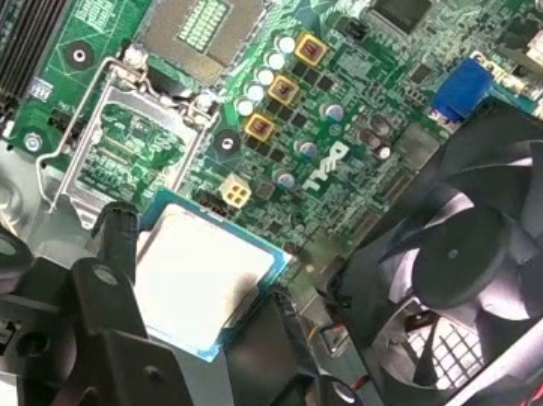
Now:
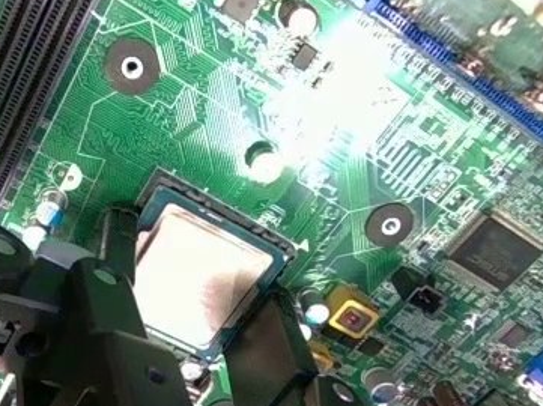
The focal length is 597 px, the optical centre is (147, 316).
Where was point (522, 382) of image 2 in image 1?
[429, 114]
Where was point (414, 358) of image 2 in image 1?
[355, 94]
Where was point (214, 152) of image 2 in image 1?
out of view
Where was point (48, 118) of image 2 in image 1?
out of view
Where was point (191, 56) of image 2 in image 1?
out of view
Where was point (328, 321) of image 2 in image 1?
[295, 52]
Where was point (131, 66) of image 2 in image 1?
out of view
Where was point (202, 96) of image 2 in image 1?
out of view
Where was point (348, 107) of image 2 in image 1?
out of view
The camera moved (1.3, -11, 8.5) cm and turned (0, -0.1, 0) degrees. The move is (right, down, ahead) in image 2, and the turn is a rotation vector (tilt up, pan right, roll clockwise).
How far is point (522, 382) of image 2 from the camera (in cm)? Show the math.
Match in image 1: (429, 114)
Lens distortion: small
Corrected for the turn = (429, 114) rotated by (0, 0.1, 0) degrees = (430, 114)
Parallax in y = 114 - 382 = -268 px
Pixels from centre = 114 - 316 = -202 px
Depth = (focal length * move down - pixels from centre * move ahead) / parallax = (597 * (-11) - (-202) * 8.5) / (-268) = (-6567 - (-1717)) / (-268) = -4850 / (-268) = 18.1 cm
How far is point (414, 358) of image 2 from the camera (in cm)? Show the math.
Match in image 1: (355, 94)
Lens distortion: small
Corrected for the turn = (355, 94) rotated by (0, 0.1, 0) degrees = (356, 94)
Parallax in y = 94 - 358 = -264 px
Pixels from centre = 94 - 316 = -222 px
Depth = (focal length * move down - pixels from centre * move ahead) / parallax = (597 * (-11) - (-222) * 8.5) / (-264) = (-6567 - (-1887)) / (-264) = -4680 / (-264) = 17.7 cm
